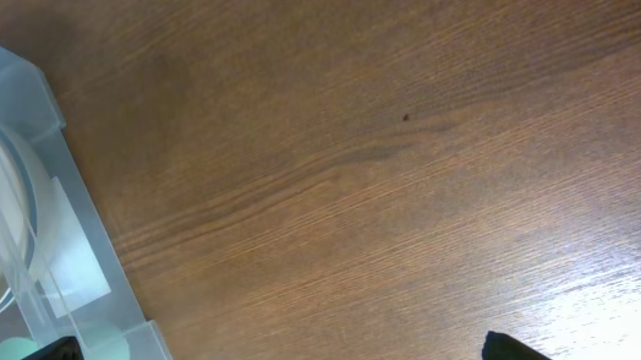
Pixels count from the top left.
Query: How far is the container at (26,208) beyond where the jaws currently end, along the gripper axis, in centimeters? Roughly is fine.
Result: About 22 centimeters
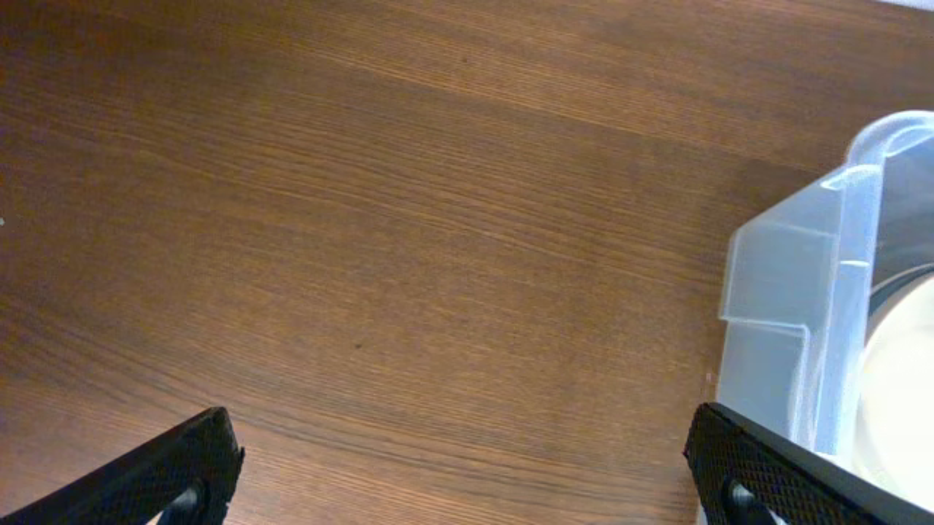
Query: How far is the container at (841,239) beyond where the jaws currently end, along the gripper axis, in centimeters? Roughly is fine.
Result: About 11 centimeters
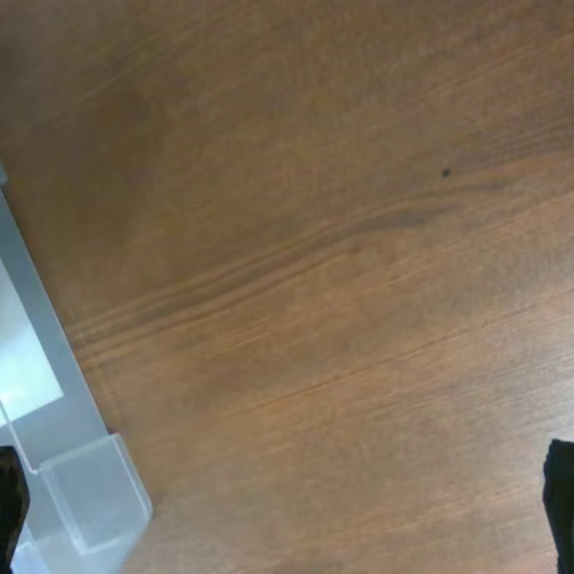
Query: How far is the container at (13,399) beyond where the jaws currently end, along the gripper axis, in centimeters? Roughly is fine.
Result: About 25 centimeters
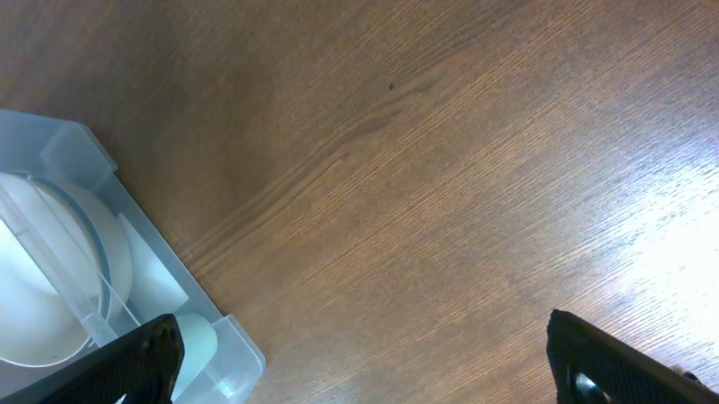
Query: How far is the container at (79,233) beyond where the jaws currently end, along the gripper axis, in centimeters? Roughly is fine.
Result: About 21 centimeters
